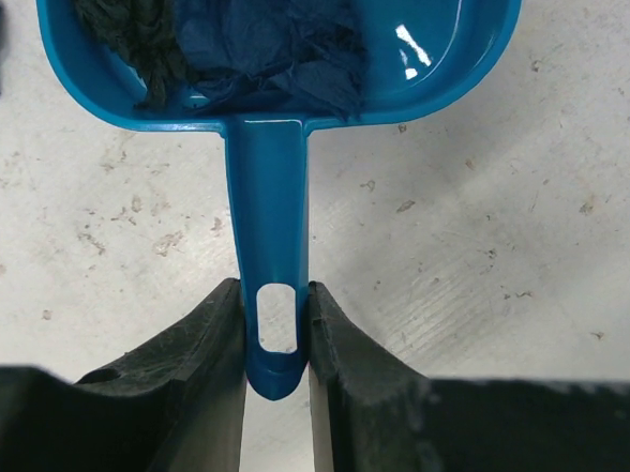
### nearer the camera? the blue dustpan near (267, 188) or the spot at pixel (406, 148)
blue dustpan near (267, 188)

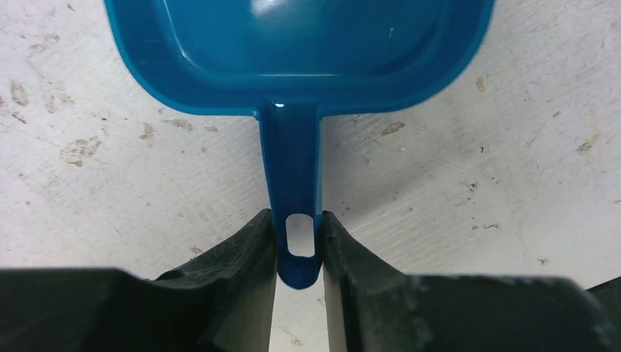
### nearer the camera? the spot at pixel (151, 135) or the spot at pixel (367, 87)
spot at pixel (367, 87)

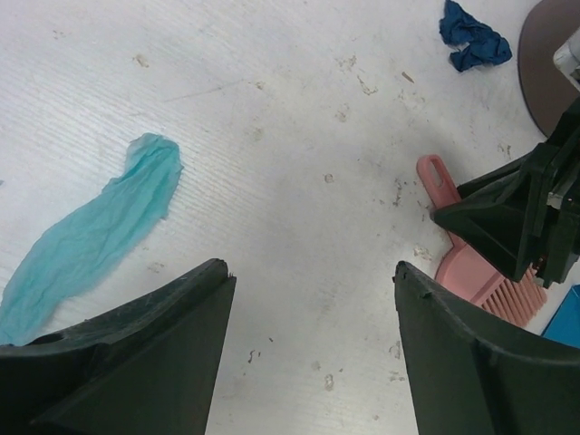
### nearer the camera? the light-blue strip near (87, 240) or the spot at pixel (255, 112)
light-blue strip near (87, 240)

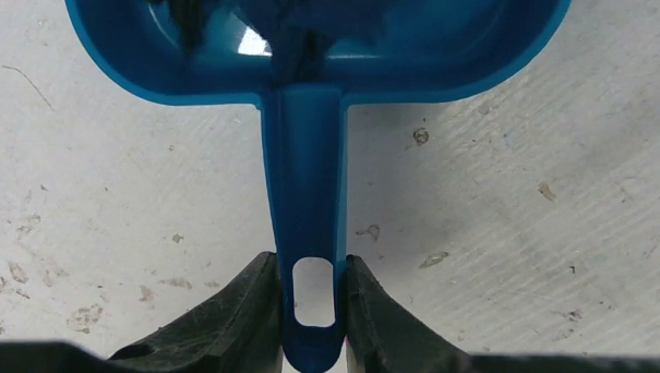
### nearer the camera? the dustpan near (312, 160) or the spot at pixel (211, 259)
dustpan near (312, 160)

